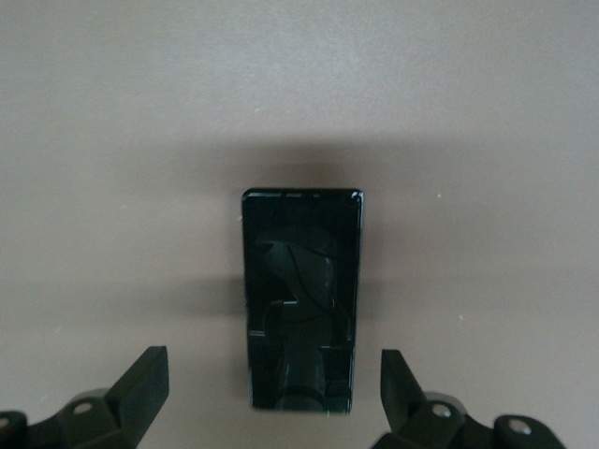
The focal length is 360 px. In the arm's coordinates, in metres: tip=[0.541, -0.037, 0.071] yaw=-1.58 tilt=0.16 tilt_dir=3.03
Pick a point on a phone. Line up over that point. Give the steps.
Phone: pixel (301, 291)
Spot straight below the gripper: (284, 296)
Offset right in the image ≈ 0.011 m
Offset up in the image ≈ 0.003 m
Image right, in the arm's axes = (cos(yaw), sin(yaw)) = (cos(-1.58), sin(-1.58)) = (-0.009, -1.000)
Image up, in the arm's axes = (-sin(yaw), cos(yaw)) = (1.000, -0.009)
Move = offset right × image right + offset up × image up = 0.011 × (-0.009, -1.000) + 0.003 × (1.000, -0.009) = (0.003, -0.011) m
Target = tip + move = (0.541, -0.037) + (0.003, -0.011) = (0.544, -0.048) m
Length of the move = √(0.003² + (-0.011)²) = 0.011 m
Lined up to begin with (within 0.02 m)? 0.011 < 0.02, so yes
